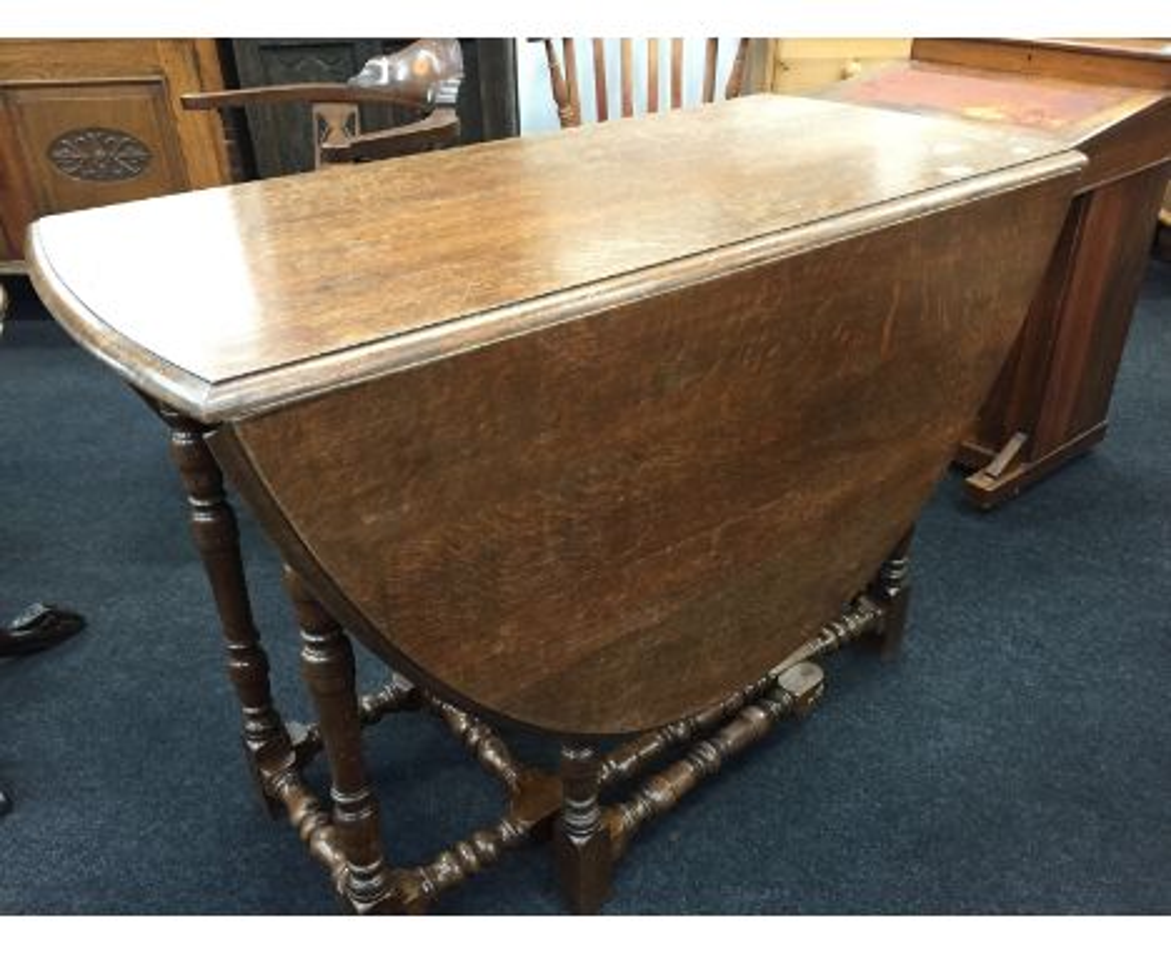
Q1. From where this photo was taken, how far away is the oak gate-leg table near 569,434?
A1. 1.8 m, roughly.

Q2. 0.5 m of clearance, enough for the oak gate-leg table near 569,434?
A2. nope

Q3. How much distance separates the camera from the gate leg support near 344,754?
A3. About 2.0 m.

Q4. What's the end-to-end length of the carved rosette near 98,153?
A4. close to 0.3 m

Q5. Which is farther out, the carved rosette near 98,153 or the wooden chair near 371,86?
A5. The carved rosette is the farther one.

